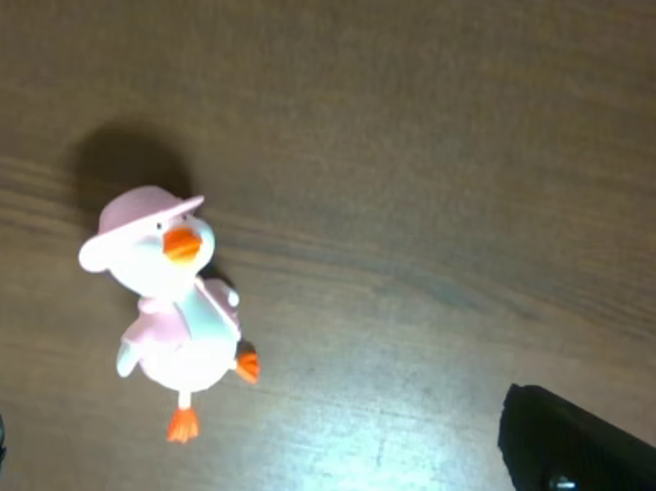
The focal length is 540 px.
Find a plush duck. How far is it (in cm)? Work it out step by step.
Position in the image: (151, 247)
Endpoints: (128, 191), (197, 391)
Size in the image = √((197 − 128)² + (391 − 191)²) = 212 px
True size ≈ 10.4 cm
Distance = focal length × true size / size in the image = 540 × 10.4 / 212 = 26.5 cm
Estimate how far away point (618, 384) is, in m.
0.332
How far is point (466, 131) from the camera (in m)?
0.305
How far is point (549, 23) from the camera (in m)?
0.301
